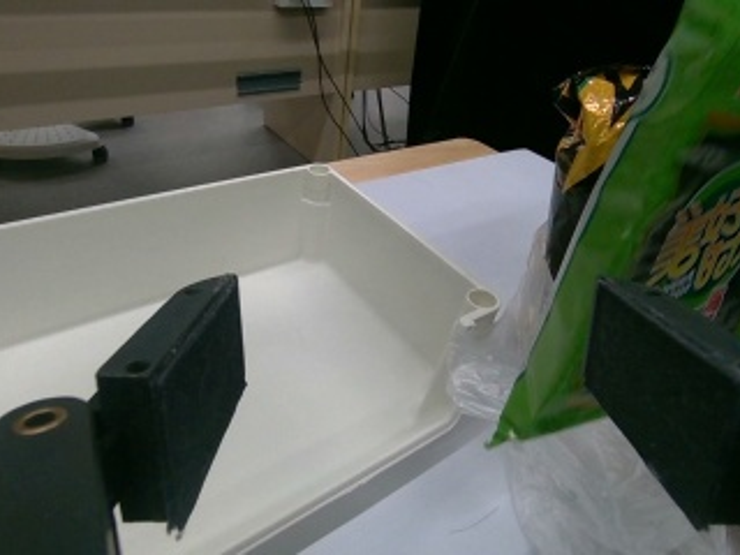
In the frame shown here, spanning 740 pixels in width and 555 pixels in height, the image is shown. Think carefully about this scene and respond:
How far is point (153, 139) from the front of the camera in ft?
6.356

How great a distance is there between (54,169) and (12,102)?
0.540 m

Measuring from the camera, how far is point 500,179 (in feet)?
1.939

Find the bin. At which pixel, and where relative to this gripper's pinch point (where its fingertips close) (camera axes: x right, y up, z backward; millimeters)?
(334, 287), offset (-36, -1, -277)

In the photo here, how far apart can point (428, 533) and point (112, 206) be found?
0.260m

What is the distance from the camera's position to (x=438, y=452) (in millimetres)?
284

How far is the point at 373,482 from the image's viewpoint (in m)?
0.251

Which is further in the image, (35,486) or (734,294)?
(734,294)

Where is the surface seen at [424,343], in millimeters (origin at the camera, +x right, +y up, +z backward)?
(36, -44, -333)

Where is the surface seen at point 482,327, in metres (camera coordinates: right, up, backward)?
(0.060, -0.027, -0.270)

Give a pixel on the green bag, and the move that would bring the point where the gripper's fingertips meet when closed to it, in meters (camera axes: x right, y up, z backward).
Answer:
(681, 197), offset (0.074, 0.028, -0.018)

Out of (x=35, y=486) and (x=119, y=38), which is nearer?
(x=35, y=486)

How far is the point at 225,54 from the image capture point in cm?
139.7

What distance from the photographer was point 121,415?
6.6 cm

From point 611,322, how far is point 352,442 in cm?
21.7

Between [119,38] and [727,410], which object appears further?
[119,38]

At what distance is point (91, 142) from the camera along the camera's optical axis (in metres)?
1.690

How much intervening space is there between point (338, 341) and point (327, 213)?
0.103m

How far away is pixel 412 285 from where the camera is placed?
33.0 centimetres
